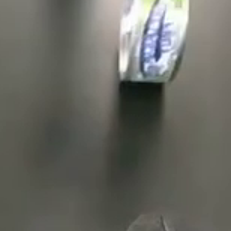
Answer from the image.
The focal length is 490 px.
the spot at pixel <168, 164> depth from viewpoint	32 centimeters
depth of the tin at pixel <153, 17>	30 centimeters
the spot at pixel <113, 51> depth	38 centimeters
